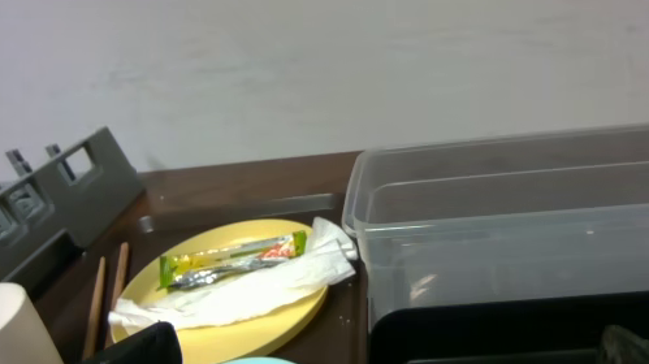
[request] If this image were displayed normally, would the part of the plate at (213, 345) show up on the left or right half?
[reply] left
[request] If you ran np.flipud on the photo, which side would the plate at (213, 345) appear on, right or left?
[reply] left
